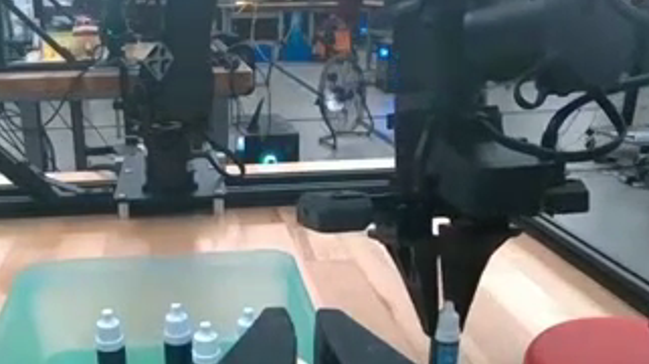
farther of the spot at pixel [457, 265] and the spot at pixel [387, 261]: the spot at pixel [387, 261]
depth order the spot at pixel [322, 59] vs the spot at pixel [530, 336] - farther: the spot at pixel [322, 59]
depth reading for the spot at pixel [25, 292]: 40.6 cm
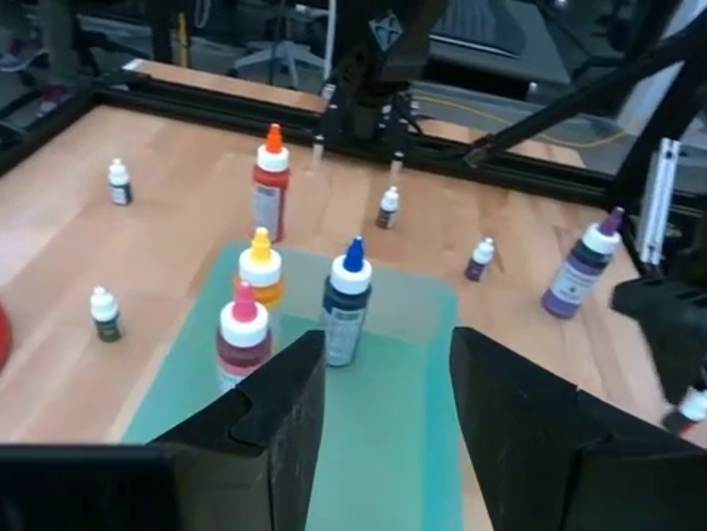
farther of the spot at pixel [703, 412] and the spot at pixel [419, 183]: the spot at pixel [419, 183]
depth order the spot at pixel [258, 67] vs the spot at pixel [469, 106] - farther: the spot at pixel [258, 67]
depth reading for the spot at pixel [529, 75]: 86.9 cm
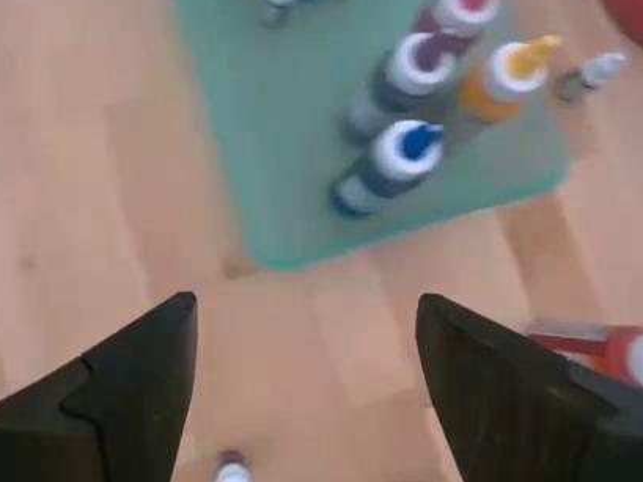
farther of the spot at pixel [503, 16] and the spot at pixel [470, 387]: the spot at pixel [503, 16]
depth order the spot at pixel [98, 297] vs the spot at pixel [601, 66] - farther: the spot at pixel [601, 66]
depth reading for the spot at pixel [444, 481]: 32.8 cm
